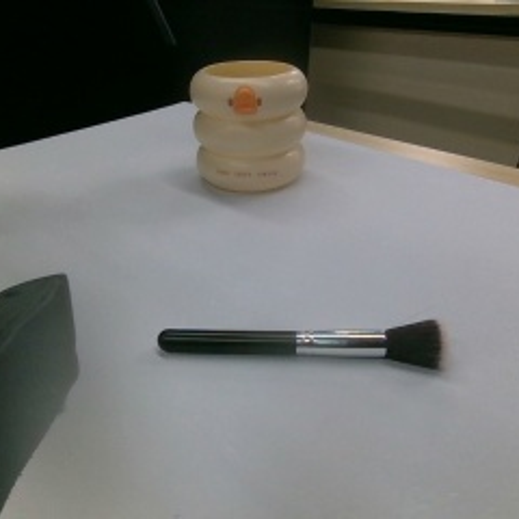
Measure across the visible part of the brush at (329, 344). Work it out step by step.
Actual size ≈ 14.4 cm
Edges: (158, 344), (440, 344)
Size in the image = 440 - 158 = 282 px
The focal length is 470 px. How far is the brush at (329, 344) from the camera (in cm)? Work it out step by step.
Depth = focal length · actual size / size in the image = 470 · 14.4 / 282 = 24.0 cm
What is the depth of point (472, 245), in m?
0.336
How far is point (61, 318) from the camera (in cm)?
8.3
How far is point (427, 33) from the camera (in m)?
1.415
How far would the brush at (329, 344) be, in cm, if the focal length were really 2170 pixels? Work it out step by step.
Depth = focal length · actual size / size in the image = 2170 · 14.4 / 282 = 110.8 cm
